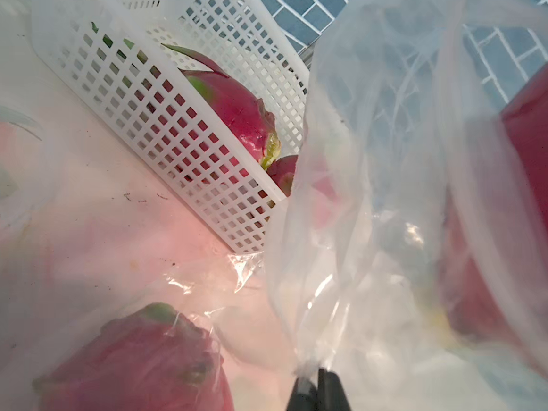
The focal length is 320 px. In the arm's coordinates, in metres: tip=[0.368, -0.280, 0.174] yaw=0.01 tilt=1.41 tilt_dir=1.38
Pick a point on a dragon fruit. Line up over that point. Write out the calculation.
Dragon fruit: pixel (239, 108)
Going straight down, the gripper lands: below the picture
Gap right in the picture ≈ -0.024 m
Gap up in the picture ≈ 0.200 m
Picture right, in the arm's axes = (cos(yaw), sin(yaw)) = (cos(0.01), sin(0.01)) = (1.000, 0.010)
Picture up, in the arm's axes = (-sin(yaw), cos(yaw)) = (-0.010, 1.000)
Move = gap right · picture right + gap up · picture up = -0.024 · (1.000, 0.010) + 0.200 · (-0.010, 1.000) = (-0.026, 0.200) m
Target = tip + move = (0.368, -0.280) + (-0.026, 0.200) = (0.342, -0.080) m
Distance to move = √((-0.026)² + 0.200²) = 0.202 m
Lined up before the move (within 0.02 m)? 0.202 ≥ 0.02, so no
